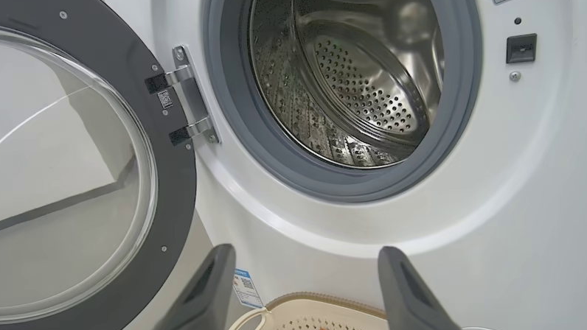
Question: Distance of point [433, 80] relative to the basket near [296, 315]?
Answer: Around 0.465m, point to point.

Question: Point [566, 143] and the basket near [296, 315]: which one is nearer to the camera?
Answer: It's point [566, 143].

Question: Point [571, 202] from point [206, 176], distance?
Answer: I'd say 0.461m.

Question: Point [565, 151] — depth?
Answer: 0.295m.

Question: Length of the straight line joining point [566, 143] and point [263, 197]?
Answer: Just about 0.375m.

Question: What's the z-distance of point [433, 80] from the camera?
Answer: The camera is 0.650m from point [433, 80].

